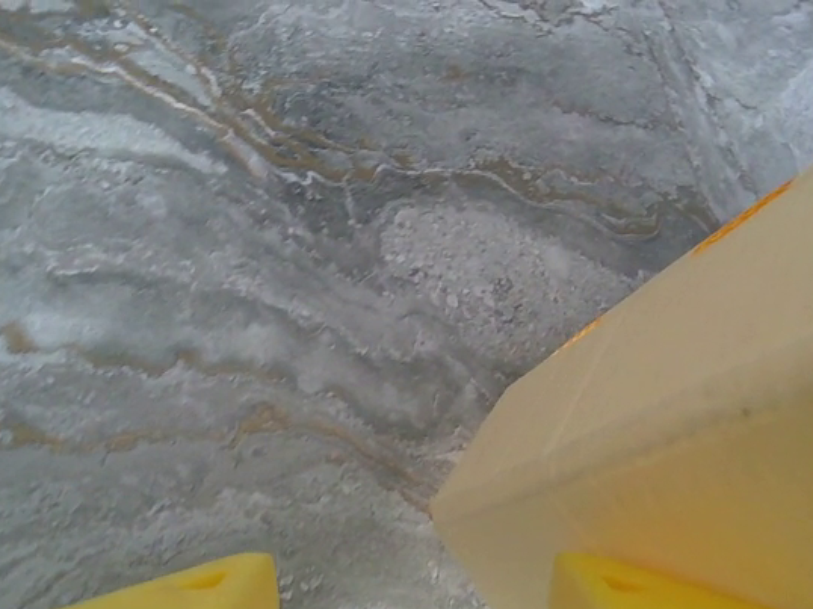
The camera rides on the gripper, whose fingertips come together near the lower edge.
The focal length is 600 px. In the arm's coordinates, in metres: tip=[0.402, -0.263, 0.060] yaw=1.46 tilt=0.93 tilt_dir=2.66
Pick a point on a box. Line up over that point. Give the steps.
Box: pixel (700, 410)
Where the gripper would land: (326, 594)
Offset right in the image: about 0.015 m
Offset up in the image: about 0.018 m
Image right, in the arm's axes = (cos(yaw), sin(yaw)) = (cos(1.46), sin(1.46)) = (0.111, 0.994)
Image up, in the arm's axes = (-sin(yaw), cos(yaw)) = (-0.994, 0.111)
Move = offset right * image right + offset up * image up = 0.015 * (0.111, 0.994) + 0.018 * (-0.994, 0.111) = (-0.016, 0.017) m
New position = tip + move = (0.402, -0.263) + (-0.016, 0.017) = (0.386, -0.246) m
Length of the move = sqrt((-0.016)^2 + 0.017^2) = 0.023 m
Lined up to begin with (within 0.02 m)? 0.023 >= 0.02, so no
